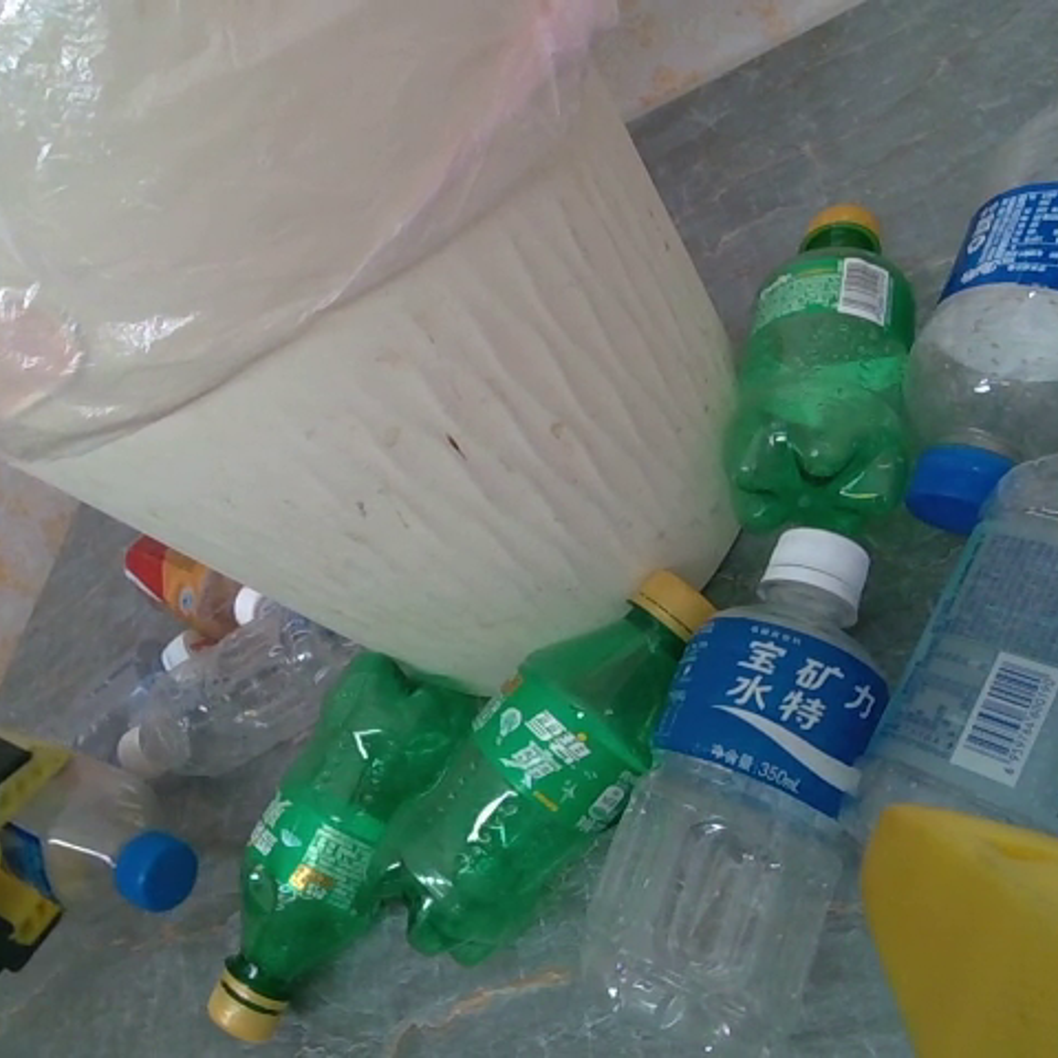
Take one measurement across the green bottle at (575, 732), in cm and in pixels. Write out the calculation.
Real size ≈ 15.7 cm
Edge pixels: (408, 934), (693, 591)
Apparent size = sqrt((693 - 408)^2 + (934 - 591)^2) = 446 px
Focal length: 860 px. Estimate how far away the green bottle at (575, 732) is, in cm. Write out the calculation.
Depth = focal length * real size / apparent size = 860 * 15.7 / 446 = 30.3 cm
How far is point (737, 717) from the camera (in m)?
0.25
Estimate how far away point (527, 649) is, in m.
0.34
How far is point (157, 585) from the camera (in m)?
0.53
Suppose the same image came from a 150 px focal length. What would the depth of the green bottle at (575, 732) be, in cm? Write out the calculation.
Depth = focal length * real size / apparent size = 150 * 15.7 / 446 = 5.3 cm
